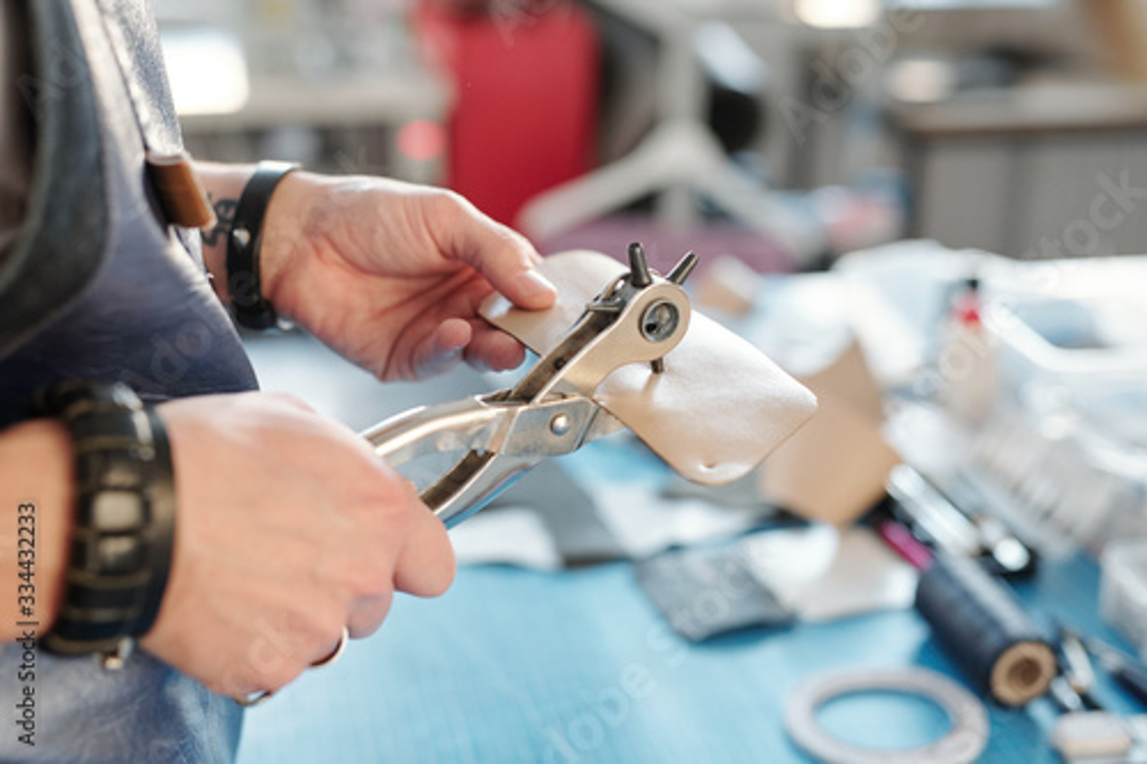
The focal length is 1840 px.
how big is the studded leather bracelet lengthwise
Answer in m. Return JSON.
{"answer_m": 0.075}
